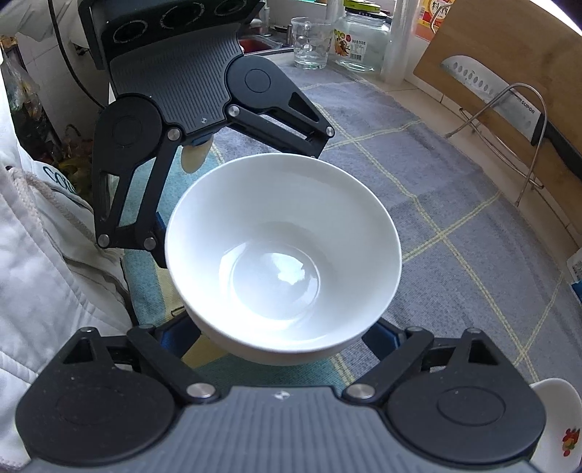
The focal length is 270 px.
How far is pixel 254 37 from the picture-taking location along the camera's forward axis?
58.8 centimetres

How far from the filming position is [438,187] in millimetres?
266

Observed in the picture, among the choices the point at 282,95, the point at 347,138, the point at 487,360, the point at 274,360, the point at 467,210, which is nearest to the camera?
the point at 487,360

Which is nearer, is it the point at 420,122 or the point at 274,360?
the point at 274,360

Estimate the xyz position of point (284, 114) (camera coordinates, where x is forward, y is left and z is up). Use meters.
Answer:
(0.150, -0.002, 0.081)

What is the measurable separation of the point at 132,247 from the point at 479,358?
0.17 meters

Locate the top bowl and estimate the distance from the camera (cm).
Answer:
(284,255), 14.3 cm

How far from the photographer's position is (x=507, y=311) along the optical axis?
188 mm

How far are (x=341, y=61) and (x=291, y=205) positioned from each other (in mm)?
480

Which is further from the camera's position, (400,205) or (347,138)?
(347,138)

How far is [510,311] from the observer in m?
0.19

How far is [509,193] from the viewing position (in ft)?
0.90

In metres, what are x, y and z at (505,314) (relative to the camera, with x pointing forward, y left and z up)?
(0.187, -0.214, -0.063)

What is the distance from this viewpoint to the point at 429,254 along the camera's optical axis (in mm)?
220

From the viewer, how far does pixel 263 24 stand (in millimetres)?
568

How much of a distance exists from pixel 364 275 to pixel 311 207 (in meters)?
0.04

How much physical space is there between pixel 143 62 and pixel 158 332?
13.2 centimetres

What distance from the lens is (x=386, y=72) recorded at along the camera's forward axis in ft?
1.35
